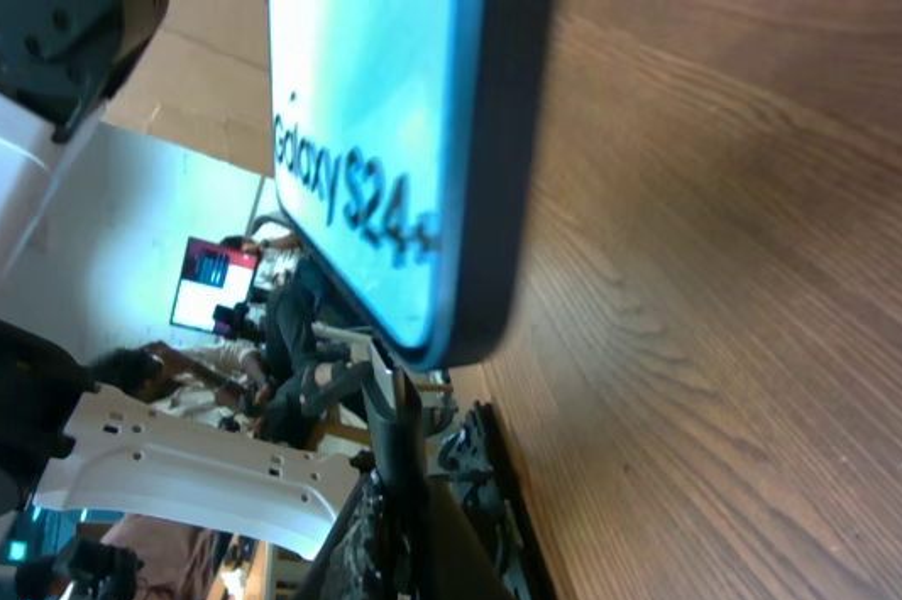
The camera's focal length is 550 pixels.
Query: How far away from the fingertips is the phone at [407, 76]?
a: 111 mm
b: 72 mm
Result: b: 72 mm
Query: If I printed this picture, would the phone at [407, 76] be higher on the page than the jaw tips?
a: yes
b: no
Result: a: yes
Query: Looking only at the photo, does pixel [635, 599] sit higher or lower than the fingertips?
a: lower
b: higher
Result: a: lower
